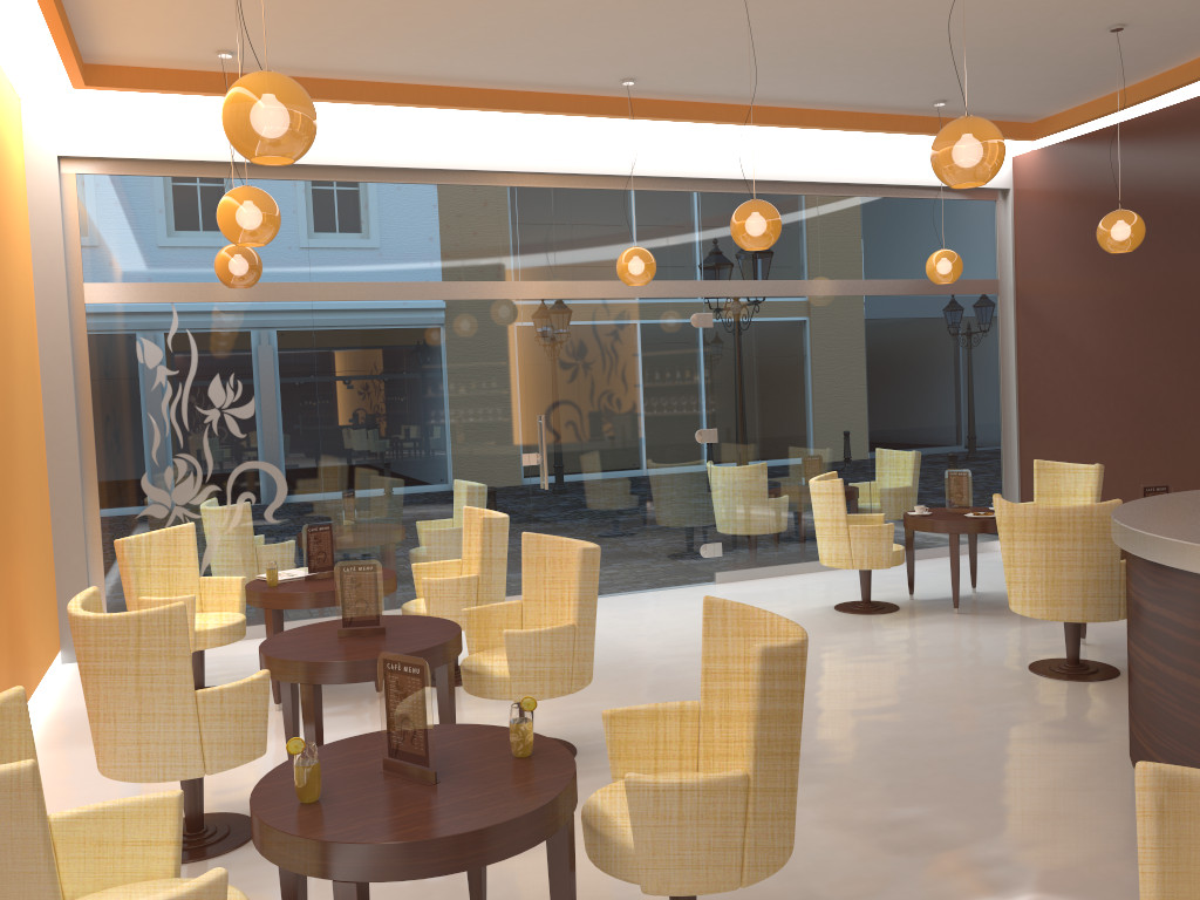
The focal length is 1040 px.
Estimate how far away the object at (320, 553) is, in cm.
618.3
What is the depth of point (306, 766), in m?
2.645
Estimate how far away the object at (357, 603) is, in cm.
459.2
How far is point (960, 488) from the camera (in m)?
7.857
